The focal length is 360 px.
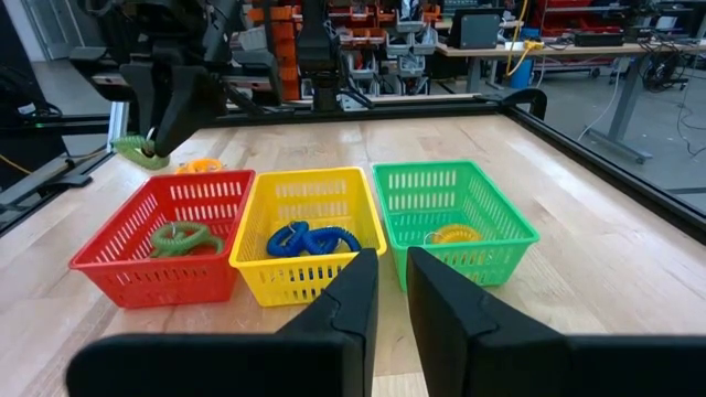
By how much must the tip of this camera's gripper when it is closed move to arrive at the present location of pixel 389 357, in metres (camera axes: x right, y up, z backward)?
(0.012, -0.087, -0.132)

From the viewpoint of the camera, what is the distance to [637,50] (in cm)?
212.3

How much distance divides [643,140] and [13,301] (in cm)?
358.9

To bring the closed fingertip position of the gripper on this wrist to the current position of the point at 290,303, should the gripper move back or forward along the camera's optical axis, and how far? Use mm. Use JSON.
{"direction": "forward", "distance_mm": 170}

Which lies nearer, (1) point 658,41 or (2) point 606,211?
(2) point 606,211

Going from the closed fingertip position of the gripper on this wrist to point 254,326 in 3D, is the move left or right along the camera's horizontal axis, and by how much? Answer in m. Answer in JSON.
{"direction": "left", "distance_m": 0.086}

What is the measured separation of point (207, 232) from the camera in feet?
1.13

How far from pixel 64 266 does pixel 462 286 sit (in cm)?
39.3

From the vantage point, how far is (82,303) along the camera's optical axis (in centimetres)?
29.0

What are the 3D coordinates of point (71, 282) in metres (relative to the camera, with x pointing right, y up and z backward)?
(-0.251, -0.071, -0.312)

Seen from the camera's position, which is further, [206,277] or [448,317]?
[206,277]

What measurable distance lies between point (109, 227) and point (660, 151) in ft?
10.99

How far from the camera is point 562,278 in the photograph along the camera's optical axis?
0.989 feet

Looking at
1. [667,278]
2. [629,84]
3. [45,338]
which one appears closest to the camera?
[45,338]

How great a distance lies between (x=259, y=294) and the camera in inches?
10.51

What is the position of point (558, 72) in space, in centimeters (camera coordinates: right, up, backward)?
(258.8, 165.7, -454.2)

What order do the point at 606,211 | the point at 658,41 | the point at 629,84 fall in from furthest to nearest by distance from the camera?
the point at 629,84 > the point at 658,41 > the point at 606,211

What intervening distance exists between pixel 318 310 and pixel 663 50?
293.8 cm

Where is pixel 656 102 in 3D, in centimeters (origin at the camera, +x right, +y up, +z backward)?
(311.9, 103.6, -367.9)

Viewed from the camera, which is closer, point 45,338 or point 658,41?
point 45,338

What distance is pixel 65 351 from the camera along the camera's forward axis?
25.0 cm

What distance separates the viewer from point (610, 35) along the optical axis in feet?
7.29

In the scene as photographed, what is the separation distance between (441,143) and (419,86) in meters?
1.78

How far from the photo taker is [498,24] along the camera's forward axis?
6.856ft

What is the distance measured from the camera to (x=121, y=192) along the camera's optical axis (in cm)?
46.2

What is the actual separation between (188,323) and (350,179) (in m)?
0.20

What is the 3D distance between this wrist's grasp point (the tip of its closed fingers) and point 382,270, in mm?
212
